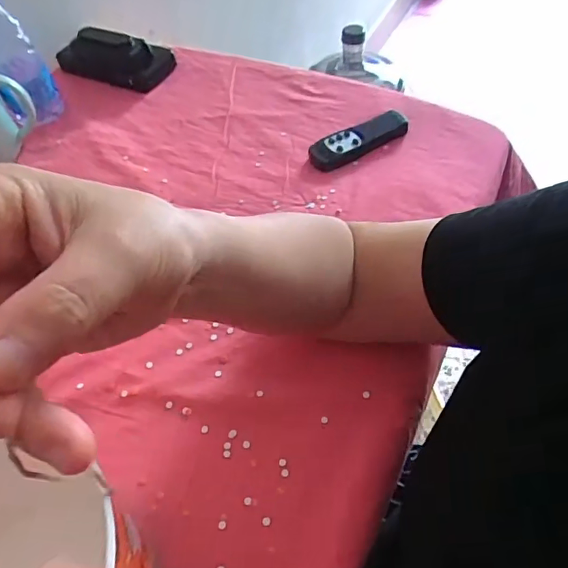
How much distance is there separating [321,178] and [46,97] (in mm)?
355

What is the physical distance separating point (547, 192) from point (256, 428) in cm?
25.2

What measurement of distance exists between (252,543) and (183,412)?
10.8cm

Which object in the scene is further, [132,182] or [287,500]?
[132,182]

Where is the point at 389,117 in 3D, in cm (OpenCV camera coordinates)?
(12.1, -19.1, 57.4)

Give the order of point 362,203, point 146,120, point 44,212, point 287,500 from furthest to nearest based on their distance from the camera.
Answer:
point 146,120 > point 362,203 > point 287,500 > point 44,212

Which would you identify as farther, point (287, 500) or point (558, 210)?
point (287, 500)

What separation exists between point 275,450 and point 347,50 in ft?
3.99

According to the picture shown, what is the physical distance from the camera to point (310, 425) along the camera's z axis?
0.37 metres

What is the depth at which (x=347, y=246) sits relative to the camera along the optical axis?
35.9 centimetres

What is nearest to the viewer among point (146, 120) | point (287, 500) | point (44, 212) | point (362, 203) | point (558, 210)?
point (44, 212)

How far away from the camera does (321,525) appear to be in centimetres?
33.4

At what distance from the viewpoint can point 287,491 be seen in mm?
347

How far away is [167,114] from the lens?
622 mm

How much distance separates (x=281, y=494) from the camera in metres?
0.35

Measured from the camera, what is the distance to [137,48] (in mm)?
640

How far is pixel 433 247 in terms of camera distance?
329 mm

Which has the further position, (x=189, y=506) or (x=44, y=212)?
(x=189, y=506)

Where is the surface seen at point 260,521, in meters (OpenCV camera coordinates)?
(-0.016, 0.159, 0.336)

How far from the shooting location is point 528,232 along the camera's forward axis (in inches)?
12.27

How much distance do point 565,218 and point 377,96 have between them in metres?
0.36

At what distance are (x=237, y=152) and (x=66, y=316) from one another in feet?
1.52

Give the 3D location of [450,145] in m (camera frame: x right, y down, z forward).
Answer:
(0.182, -0.151, 0.548)
